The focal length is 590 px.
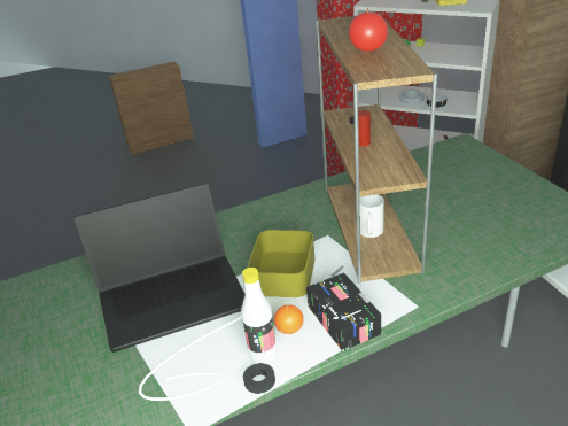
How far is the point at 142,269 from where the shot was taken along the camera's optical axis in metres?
1.50

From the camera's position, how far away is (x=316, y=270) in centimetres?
149.0

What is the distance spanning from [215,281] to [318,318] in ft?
0.95

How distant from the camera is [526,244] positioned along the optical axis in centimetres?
150.0

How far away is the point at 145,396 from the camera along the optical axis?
1.20 metres

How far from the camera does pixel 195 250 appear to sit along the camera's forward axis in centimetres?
153.0

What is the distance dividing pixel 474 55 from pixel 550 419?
4.709 feet

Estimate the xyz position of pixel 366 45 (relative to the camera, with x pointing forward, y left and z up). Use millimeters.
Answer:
(1271, -176, 356)

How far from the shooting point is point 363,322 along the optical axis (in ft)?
4.05

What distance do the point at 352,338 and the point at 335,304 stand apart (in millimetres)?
84

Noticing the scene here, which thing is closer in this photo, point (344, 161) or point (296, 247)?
point (344, 161)

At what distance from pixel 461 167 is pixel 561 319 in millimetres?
879

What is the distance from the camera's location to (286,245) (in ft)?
5.08

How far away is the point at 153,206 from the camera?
57.98 inches

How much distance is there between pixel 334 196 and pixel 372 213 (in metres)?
0.24

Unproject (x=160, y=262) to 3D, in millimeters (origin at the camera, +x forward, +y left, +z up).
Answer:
(1508, 309, -125)

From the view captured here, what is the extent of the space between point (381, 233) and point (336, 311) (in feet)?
1.22

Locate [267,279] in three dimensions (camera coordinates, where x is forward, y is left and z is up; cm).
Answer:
(139.4, 3.8, -15.7)

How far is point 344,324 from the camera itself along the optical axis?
1.23 meters
